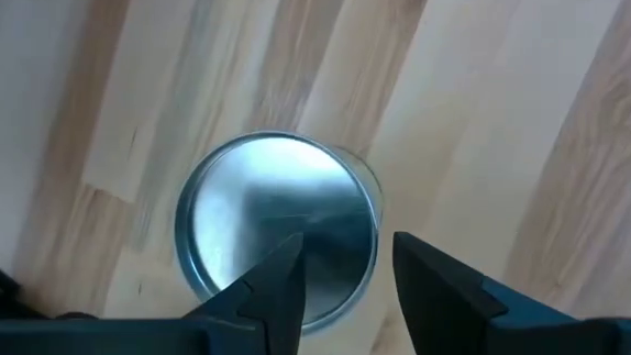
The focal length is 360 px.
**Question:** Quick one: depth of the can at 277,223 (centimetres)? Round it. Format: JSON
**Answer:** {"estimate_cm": 12}

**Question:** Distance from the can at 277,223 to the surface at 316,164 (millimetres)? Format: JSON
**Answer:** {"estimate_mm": 24}

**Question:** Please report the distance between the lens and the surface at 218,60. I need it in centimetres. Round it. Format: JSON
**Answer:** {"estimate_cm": 21}

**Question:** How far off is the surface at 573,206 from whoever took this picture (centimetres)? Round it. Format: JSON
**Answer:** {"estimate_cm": 18}

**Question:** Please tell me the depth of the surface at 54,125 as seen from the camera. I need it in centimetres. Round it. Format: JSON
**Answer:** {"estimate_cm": 24}

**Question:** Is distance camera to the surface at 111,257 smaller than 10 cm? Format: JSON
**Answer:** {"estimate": false}

